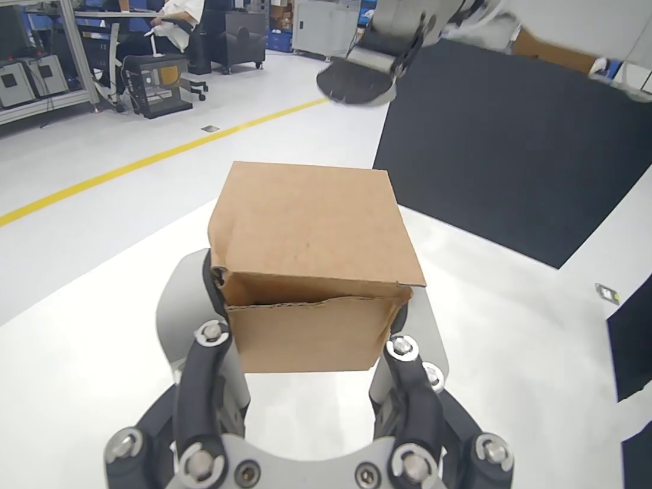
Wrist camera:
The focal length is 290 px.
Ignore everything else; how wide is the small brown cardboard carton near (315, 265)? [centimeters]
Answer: 7.5
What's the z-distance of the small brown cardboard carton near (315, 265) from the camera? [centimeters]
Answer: 10.1
